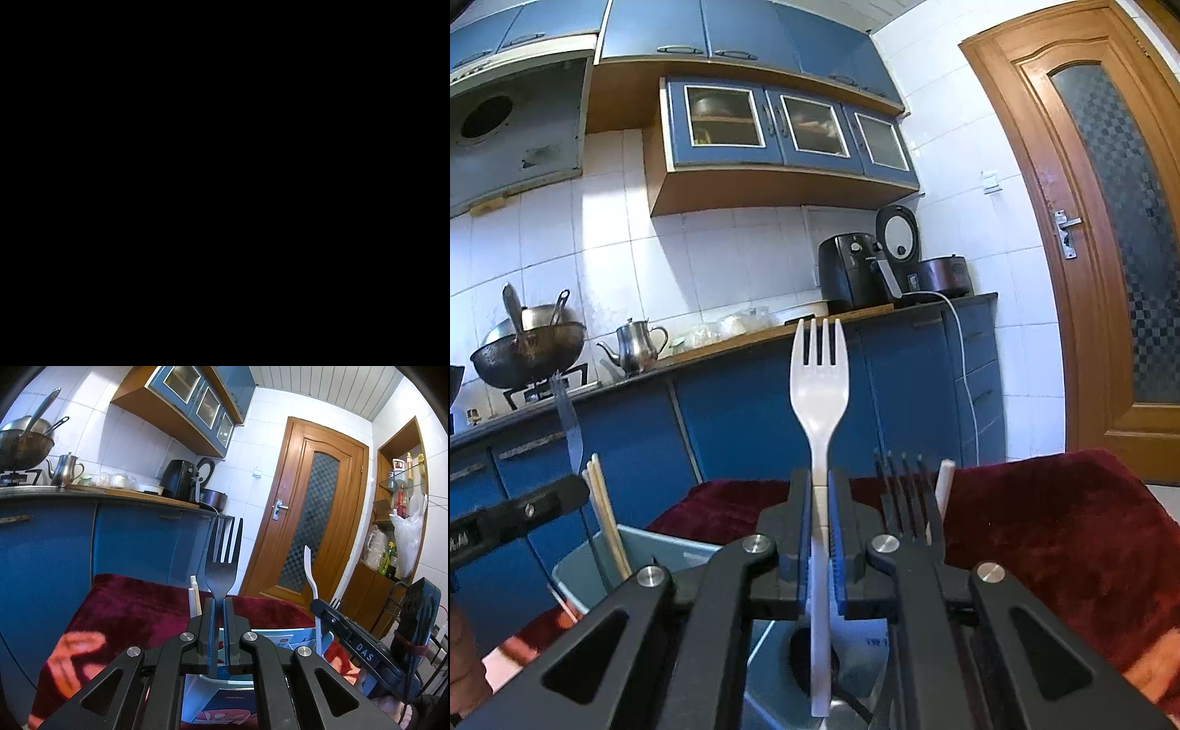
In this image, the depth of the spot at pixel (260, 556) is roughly 58.2 inches.
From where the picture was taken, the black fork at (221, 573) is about 5.1 inches away.
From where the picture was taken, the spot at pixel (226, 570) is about 5.2 inches away.
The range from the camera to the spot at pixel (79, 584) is 15.0 inches.
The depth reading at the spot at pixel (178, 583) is 40.7 inches.
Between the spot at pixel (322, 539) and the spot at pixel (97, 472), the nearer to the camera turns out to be the spot at pixel (97, 472).
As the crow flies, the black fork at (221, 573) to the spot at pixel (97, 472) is 39.9 inches.
